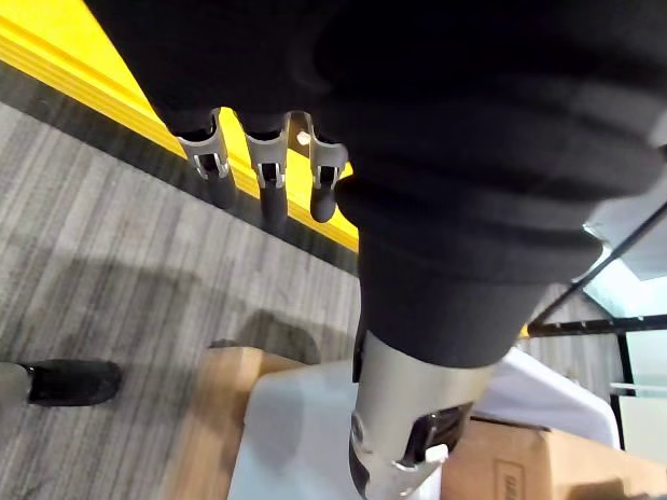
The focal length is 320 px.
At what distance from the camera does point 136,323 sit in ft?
1.759

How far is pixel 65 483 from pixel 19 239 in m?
0.349

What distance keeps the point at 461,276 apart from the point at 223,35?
2.54 inches

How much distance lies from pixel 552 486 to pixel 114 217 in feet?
2.108

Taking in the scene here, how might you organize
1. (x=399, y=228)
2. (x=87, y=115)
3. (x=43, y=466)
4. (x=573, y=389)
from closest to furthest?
(x=399, y=228)
(x=573, y=389)
(x=43, y=466)
(x=87, y=115)

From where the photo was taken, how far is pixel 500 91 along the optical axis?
4.8 cm

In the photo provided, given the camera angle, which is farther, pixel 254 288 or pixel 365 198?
pixel 254 288

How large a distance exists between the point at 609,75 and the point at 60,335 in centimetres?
63.2

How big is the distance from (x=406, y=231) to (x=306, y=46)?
0.129 feet

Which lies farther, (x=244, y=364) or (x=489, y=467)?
(x=244, y=364)

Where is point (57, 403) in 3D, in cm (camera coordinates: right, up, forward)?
(-38.6, -21.5, 45.3)

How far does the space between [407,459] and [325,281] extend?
678 mm

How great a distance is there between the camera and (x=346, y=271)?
2.696 feet

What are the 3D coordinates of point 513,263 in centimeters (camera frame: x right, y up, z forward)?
(3.3, -0.3, 6.0)

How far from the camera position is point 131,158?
58.8 centimetres

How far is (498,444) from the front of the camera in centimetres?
19.4

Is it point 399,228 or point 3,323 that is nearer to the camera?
point 399,228

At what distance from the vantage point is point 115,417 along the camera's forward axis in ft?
1.611

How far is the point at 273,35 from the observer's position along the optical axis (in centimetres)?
6.2

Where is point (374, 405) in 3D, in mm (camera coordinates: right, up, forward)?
(12, -46, 95)

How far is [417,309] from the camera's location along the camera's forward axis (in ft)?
0.244

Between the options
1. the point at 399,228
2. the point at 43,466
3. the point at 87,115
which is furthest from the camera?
the point at 87,115

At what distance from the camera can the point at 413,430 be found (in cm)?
9.3
